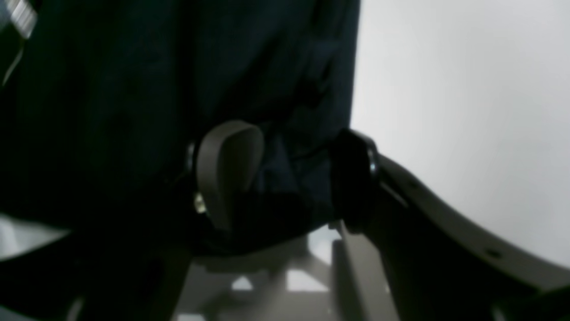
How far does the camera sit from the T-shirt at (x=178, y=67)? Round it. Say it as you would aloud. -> Thirteen centimetres
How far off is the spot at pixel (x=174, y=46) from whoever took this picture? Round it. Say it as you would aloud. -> Thirteen centimetres
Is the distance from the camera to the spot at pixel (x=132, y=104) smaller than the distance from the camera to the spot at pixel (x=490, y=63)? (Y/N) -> Y
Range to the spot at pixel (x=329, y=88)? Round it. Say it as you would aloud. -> Thirteen centimetres
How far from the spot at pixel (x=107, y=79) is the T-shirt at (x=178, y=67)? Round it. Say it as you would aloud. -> Four centimetres
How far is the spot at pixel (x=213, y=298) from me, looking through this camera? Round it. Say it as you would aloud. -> Fifteen centimetres
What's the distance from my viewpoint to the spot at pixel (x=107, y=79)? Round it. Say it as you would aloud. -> Thirteen centimetres
